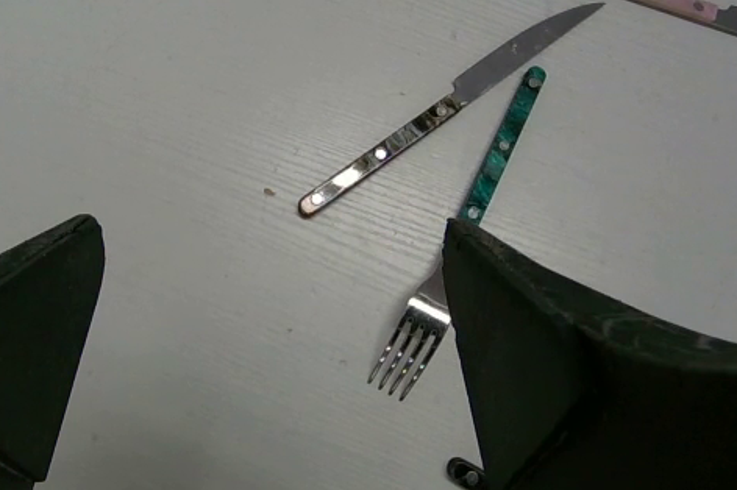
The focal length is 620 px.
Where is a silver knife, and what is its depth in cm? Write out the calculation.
Position in the image: (503, 61)
Opposite edges: (300, 210), (577, 7)
Apparent size = √((577 - 300)² + (210 - 7)²) = 343 px
True size ≈ 21.9 cm
Depth = focal length · true size / apparent size = 620 · 21.9 / 343 = 39.6 cm
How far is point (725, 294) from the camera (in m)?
0.344
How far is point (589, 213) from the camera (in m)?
0.356
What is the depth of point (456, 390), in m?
0.333
